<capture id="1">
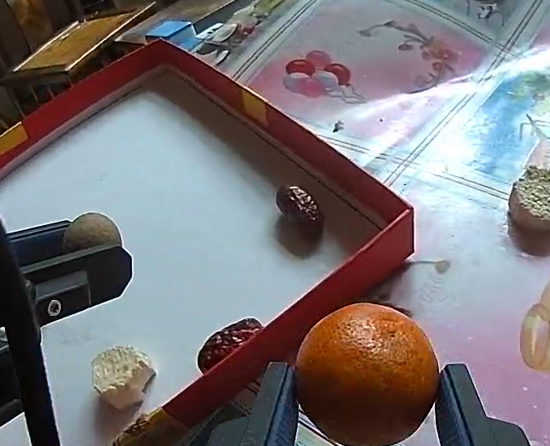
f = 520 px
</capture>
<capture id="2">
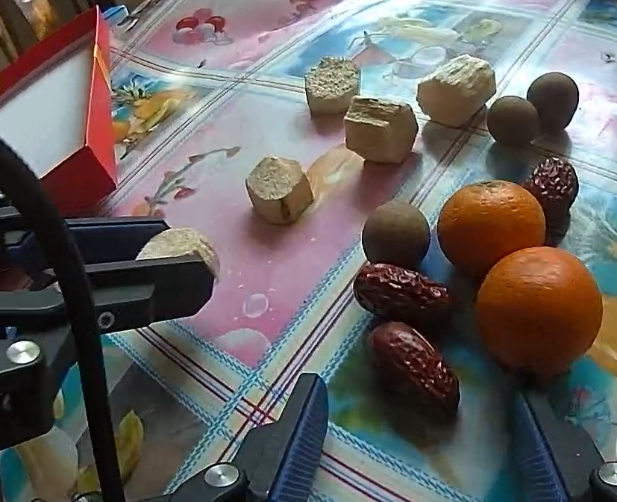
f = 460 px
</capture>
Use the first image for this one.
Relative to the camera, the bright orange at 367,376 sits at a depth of 10.5 cm.
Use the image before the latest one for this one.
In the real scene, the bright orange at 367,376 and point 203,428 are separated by 11.1 cm, point to point.
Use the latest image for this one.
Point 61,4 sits 143.2 cm from the camera.
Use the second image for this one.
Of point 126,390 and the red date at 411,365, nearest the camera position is the red date at 411,365.
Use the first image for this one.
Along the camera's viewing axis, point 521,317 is 19.0 cm out.
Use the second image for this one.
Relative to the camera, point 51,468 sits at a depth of 13.8 cm.
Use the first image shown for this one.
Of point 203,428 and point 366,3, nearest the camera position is point 203,428.
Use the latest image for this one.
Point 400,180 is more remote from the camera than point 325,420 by 5.8 cm.
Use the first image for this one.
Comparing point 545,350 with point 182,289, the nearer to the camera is point 545,350.
